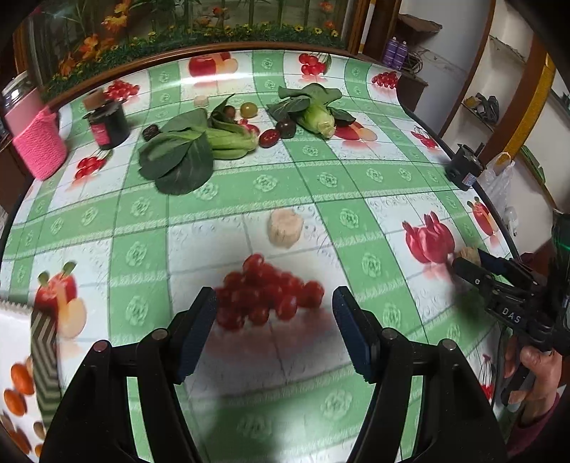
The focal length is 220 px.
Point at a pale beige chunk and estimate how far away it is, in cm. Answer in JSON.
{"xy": [285, 228], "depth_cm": 16.7}
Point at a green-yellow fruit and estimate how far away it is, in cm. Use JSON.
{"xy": [248, 109], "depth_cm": 27.4}
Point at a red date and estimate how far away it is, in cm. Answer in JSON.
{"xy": [269, 138], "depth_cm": 23.8}
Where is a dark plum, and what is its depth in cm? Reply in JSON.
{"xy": [286, 128], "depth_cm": 25.1}
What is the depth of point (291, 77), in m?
0.35
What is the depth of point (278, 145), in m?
0.25
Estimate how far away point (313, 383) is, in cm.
12.4
